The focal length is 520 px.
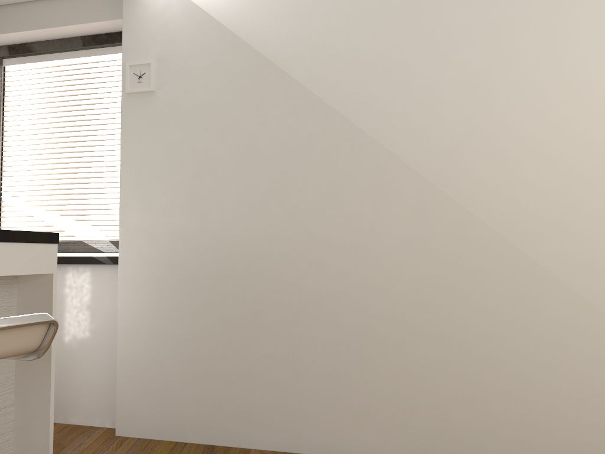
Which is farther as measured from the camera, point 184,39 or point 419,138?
point 184,39

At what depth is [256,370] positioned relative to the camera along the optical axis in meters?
2.79

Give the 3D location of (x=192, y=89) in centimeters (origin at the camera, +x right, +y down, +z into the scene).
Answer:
(-62, -78, 297)

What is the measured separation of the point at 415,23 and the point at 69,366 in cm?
280

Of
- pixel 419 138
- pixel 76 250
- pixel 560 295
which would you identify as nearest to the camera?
pixel 560 295

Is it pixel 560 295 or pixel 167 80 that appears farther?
pixel 167 80

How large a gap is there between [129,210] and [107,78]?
34.1ft

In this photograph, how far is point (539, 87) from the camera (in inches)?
98.7

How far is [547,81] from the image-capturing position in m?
2.50

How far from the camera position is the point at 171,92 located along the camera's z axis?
3.00 meters

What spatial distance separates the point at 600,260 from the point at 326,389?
1.45m

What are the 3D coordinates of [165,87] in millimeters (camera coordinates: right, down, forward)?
(-785, -799, 3007)

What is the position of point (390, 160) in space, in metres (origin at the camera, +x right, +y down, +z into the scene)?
(0.45, -0.34, 2.67)

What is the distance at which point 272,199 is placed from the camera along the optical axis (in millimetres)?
2814

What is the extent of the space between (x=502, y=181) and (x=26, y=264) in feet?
7.34

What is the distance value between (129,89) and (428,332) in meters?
2.14

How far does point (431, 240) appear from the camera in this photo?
2.60 m

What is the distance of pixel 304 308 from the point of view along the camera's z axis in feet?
8.99

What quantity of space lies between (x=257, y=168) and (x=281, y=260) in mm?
520

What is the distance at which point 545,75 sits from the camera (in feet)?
8.22

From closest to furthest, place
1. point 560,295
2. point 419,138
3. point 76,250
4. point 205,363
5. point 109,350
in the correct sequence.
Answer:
point 560,295 → point 419,138 → point 205,363 → point 109,350 → point 76,250

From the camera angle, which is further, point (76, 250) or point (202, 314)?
point (76, 250)

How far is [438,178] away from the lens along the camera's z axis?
103 inches
